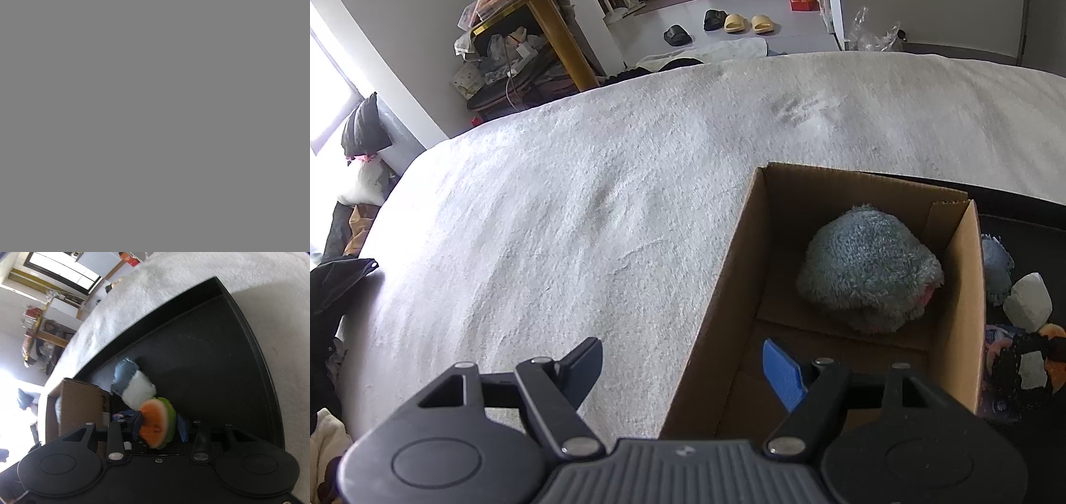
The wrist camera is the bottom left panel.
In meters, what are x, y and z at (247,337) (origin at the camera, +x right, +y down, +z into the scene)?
(0.087, -0.042, 0.117)

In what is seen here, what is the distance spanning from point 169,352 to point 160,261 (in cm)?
27.9

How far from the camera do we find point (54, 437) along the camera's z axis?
233mm

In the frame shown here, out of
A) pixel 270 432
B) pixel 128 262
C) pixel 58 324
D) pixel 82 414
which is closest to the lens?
pixel 270 432

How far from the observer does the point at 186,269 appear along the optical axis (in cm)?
20.9

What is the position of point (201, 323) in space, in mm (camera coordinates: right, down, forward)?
(50, -68, 156)

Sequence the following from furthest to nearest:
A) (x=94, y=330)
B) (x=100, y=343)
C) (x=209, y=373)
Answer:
(x=94, y=330) > (x=100, y=343) > (x=209, y=373)

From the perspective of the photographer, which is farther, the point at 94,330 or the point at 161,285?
the point at 94,330

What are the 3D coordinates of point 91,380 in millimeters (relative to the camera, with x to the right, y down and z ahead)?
(-155, 0, 302)

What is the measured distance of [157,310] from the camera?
0.571 feet

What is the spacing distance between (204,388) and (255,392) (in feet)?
0.169

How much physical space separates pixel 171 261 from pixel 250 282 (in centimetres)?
20.7

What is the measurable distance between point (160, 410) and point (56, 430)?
26.5cm

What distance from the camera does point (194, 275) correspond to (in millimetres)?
194

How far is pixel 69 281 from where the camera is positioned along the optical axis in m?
1.871

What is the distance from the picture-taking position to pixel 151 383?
16.9cm

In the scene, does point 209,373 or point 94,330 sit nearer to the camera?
point 209,373

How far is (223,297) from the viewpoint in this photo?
0.143 m

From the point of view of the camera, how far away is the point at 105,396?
0.231m

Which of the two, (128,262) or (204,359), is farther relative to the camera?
(128,262)

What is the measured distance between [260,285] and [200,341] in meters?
0.117

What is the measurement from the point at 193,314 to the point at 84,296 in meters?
3.076

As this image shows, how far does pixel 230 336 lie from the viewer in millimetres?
131
